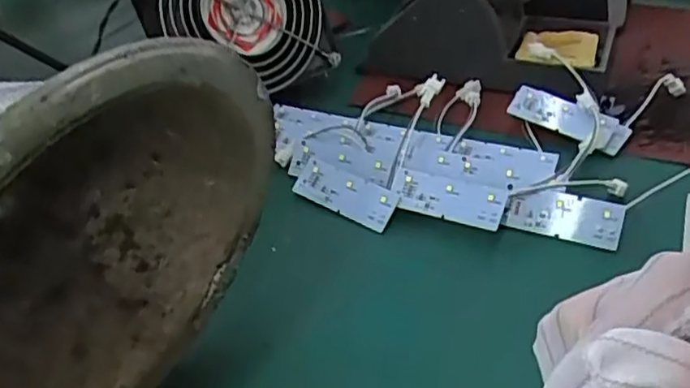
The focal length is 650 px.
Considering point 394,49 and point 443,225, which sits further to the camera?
point 394,49

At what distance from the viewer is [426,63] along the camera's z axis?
1.604ft

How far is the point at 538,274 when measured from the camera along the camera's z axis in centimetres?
35.3

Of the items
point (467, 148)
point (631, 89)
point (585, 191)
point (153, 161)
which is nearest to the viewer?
point (153, 161)

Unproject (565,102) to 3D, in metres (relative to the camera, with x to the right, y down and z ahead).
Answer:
(0.143, -0.059, 0.421)

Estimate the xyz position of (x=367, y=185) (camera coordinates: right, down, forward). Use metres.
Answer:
(0.013, -0.005, 0.379)

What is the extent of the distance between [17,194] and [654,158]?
354 mm

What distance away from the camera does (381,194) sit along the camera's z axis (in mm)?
371

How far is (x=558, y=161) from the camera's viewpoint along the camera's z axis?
15.10 inches

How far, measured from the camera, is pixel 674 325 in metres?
0.161

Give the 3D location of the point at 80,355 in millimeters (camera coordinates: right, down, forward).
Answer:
(-112, 68, 274)

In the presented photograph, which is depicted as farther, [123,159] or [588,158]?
[588,158]

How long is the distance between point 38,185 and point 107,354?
79 mm

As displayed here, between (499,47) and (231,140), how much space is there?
273 mm

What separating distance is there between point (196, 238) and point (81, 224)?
0.167ft

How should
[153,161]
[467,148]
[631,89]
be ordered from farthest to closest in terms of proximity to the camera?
1. [631,89]
2. [467,148]
3. [153,161]

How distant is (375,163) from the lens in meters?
0.391

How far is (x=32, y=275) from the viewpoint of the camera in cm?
27.8

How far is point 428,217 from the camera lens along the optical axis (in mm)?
361

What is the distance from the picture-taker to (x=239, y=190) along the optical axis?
0.279 m

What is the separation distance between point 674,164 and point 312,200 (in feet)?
0.721

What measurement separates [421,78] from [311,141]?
0.416 ft

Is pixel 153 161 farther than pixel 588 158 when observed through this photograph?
No
